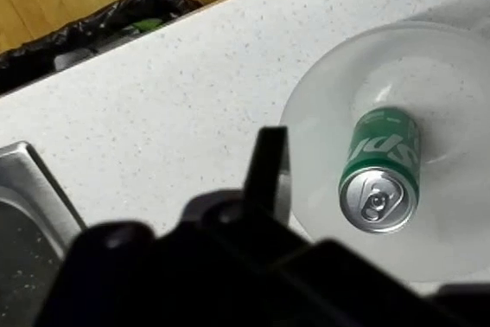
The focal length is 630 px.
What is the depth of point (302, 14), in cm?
51.2
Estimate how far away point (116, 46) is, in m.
0.543
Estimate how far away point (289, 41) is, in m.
0.520
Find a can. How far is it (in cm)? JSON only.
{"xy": [379, 180], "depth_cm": 41.6}
